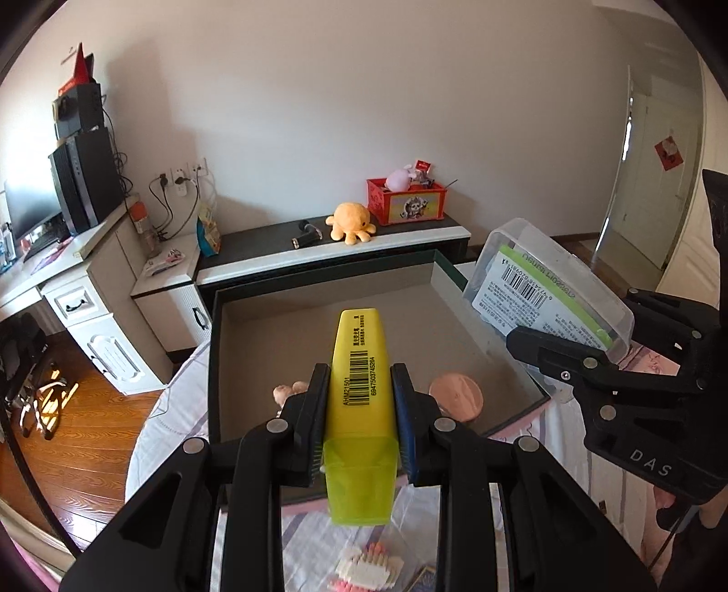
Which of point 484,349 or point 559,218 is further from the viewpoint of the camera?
point 559,218

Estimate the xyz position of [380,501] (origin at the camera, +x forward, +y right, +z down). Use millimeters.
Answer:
(84, 8, 75)

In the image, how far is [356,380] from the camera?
107 mm

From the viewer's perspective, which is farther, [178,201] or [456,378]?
[178,201]

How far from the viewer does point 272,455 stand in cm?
6.7

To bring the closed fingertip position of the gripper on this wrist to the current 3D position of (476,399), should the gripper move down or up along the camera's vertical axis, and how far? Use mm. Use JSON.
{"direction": "down", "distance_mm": 42}

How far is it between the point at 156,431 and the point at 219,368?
107 mm

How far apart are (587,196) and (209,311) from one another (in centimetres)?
302.9

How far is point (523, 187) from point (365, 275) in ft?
5.99

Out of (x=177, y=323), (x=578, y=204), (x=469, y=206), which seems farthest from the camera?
(x=578, y=204)

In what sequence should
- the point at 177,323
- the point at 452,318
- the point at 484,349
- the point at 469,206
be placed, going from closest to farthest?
the point at 484,349 < the point at 452,318 < the point at 177,323 < the point at 469,206

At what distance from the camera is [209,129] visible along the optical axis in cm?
89.8

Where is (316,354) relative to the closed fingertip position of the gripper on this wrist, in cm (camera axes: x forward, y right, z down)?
(16.4, -4.4, 2.4)

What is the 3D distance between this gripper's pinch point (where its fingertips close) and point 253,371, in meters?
0.18

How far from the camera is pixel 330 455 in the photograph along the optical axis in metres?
0.08

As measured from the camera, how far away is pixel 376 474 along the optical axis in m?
0.08

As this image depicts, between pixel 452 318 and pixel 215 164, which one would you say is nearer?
pixel 452 318

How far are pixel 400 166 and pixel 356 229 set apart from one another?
479 millimetres

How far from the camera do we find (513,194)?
1.58 meters

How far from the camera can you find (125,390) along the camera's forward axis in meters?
0.92

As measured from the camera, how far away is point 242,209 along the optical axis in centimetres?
117.5

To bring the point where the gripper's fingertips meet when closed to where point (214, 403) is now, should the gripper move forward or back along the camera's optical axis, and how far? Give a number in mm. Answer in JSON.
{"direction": "forward", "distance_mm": 75}

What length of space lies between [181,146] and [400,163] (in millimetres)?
1036

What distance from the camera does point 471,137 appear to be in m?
1.27

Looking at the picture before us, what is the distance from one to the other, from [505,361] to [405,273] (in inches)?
6.63

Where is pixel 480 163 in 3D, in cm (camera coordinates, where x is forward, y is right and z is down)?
(138.0, 71.7, -79.3)

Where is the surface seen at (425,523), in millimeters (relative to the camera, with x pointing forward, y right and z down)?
(165, 54, 176)
